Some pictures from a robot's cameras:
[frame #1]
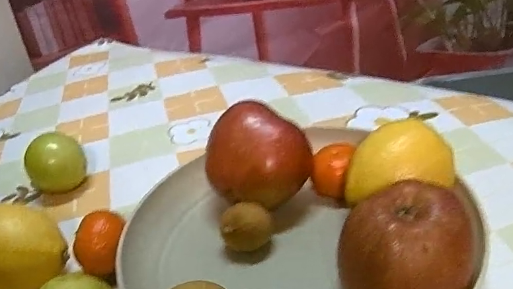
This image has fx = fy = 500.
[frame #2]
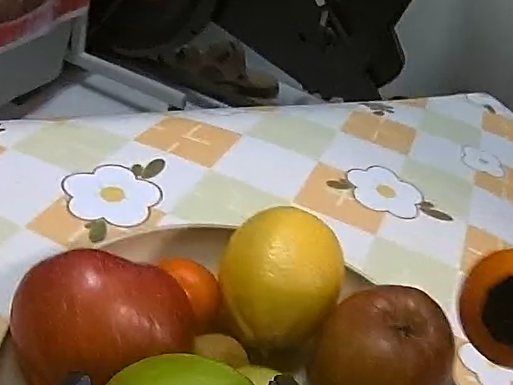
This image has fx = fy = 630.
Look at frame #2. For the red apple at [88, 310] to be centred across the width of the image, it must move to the right.
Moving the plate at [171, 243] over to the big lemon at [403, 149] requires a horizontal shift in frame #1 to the right.
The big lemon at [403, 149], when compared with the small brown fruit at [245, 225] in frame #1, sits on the right.
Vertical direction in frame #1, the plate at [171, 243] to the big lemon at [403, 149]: up.
